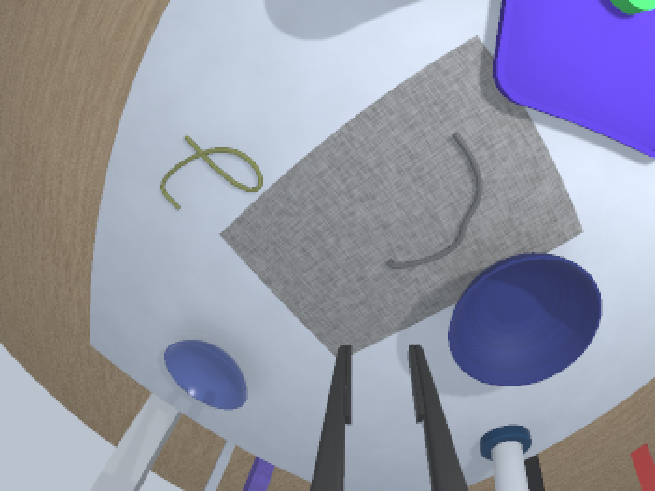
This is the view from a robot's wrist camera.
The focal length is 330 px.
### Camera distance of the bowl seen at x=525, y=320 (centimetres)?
approximately 32.7 cm

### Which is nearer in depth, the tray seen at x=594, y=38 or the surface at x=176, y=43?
the tray seen at x=594, y=38

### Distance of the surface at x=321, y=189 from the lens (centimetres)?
approximately 32.6 cm

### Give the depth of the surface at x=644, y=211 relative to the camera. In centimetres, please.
approximately 24.1 cm

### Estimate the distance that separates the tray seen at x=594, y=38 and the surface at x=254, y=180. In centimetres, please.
approximately 36.3 cm

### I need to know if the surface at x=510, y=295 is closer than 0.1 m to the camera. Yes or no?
no

